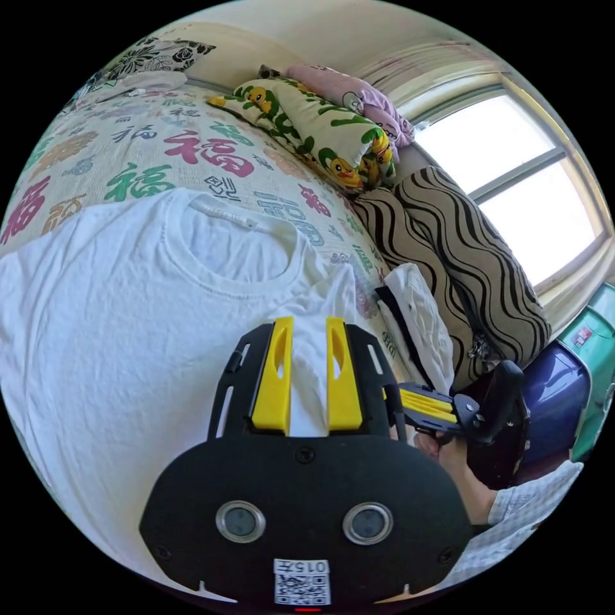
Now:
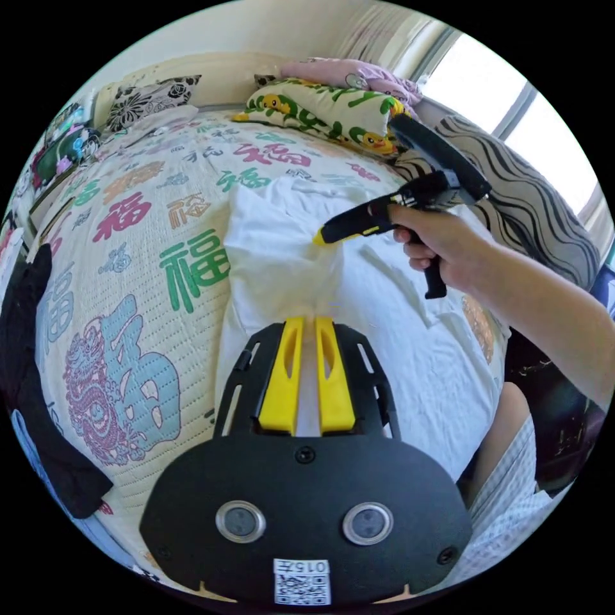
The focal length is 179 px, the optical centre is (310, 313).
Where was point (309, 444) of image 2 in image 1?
on the gripper
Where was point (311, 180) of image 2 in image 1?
[232, 198]
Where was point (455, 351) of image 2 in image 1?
hidden
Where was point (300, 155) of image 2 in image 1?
[243, 161]
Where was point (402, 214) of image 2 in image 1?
moved
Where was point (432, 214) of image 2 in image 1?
moved
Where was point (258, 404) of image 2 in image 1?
on the gripper
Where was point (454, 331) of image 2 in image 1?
hidden
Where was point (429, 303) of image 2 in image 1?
hidden
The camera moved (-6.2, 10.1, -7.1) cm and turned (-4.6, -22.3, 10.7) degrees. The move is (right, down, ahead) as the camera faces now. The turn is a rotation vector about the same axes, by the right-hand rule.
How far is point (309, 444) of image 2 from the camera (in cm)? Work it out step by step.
Match in image 1: it moves with the camera, so can't triangulate
Estimated depth ≈ 4.8 cm
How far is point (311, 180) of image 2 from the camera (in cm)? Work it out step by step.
Match in image 1: (232, 198)
Lens distortion: too large to triangulate
Estimated depth ≈ 31.9 cm
